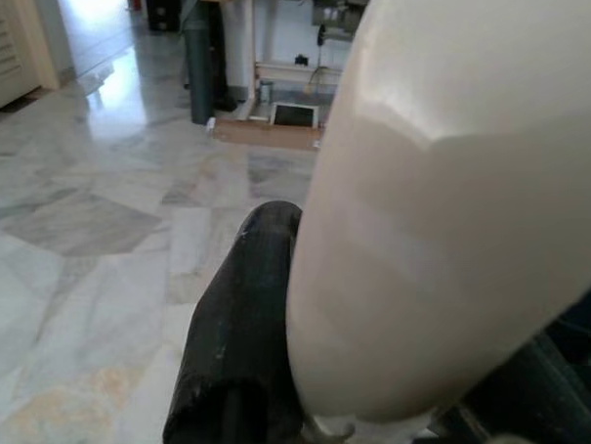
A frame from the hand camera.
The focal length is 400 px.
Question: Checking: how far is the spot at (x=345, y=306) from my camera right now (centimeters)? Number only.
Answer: 6.1

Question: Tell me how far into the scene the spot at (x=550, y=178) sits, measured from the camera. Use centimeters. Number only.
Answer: 4.8

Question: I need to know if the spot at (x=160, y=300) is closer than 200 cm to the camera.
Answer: yes

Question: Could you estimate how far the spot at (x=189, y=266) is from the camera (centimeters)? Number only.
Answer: 116.1

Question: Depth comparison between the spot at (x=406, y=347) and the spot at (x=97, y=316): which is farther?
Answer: spot at (x=97, y=316)

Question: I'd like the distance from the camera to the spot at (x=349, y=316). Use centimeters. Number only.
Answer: 6.1

